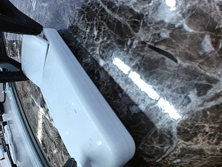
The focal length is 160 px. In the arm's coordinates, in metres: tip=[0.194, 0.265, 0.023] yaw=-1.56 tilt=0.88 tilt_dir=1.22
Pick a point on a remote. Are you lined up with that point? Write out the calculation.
Remote: pixel (82, 121)
Spot straight below the gripper: (100, 165)
Gap right in the picture ≈ -0.010 m
Gap up in the picture ≈ 0.029 m
Picture right, in the arm's axes = (cos(yaw), sin(yaw)) = (cos(-1.56), sin(-1.56)) = (0.011, -1.000)
Picture up, in the arm's axes = (-sin(yaw), cos(yaw)) = (1.000, 0.011)
Move = gap right · picture right + gap up · picture up = -0.010 · (0.011, -1.000) + 0.029 · (1.000, 0.011) = (0.029, 0.010) m
New position = tip + move = (0.194, 0.265) + (0.029, 0.010) = (0.223, 0.275) m
Length of the move = √(0.029² + 0.010²) = 0.031 m
Lined up (within 0.02 m)? 0.031 ≥ 0.02, so no
